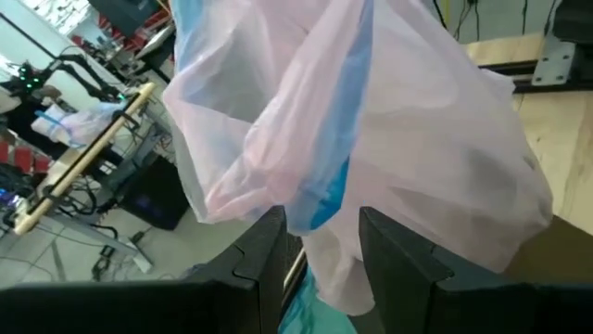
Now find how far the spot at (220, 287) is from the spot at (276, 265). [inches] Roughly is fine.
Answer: roughly 2 in
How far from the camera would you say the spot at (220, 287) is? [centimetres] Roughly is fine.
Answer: Roughly 4 cm.
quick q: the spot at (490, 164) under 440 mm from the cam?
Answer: Yes.
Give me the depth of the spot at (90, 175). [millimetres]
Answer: Its depth is about 2239 mm.
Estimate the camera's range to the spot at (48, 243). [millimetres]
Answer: Roughly 3909 mm.
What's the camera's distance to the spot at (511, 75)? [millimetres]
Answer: Around 622 mm.
